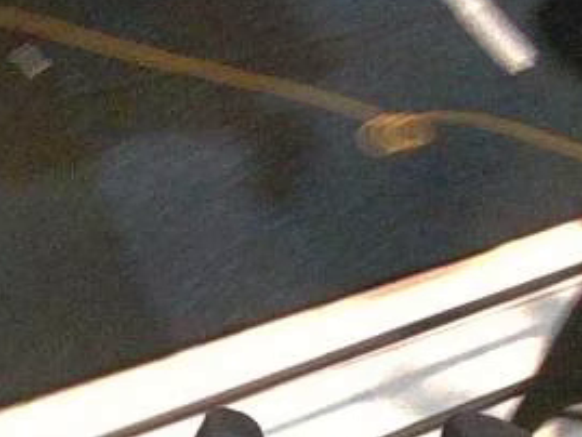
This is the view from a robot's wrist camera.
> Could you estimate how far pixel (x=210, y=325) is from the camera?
Roughly 36.3 inches.
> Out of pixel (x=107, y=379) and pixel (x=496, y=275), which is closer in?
Pixel (x=107, y=379).
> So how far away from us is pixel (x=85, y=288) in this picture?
Roughly 36.8 inches.
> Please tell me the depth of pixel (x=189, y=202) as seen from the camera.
Roughly 40.3 inches.
